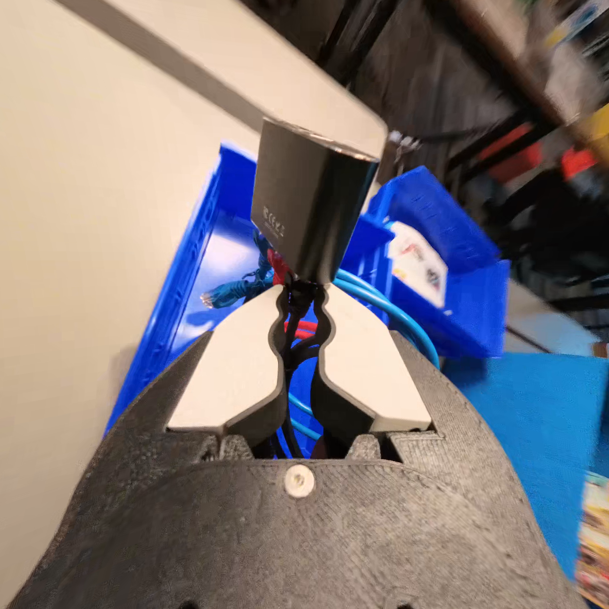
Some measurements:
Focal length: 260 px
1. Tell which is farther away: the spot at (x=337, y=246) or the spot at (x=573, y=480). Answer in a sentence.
The spot at (x=573, y=480) sits farther back.
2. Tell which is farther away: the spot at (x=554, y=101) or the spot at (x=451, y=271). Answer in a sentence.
The spot at (x=554, y=101) sits farther back.
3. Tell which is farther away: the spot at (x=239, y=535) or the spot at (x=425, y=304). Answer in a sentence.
The spot at (x=425, y=304) sits farther back.
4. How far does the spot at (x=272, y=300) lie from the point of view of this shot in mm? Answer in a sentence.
It's roughly 112 mm from the lens.
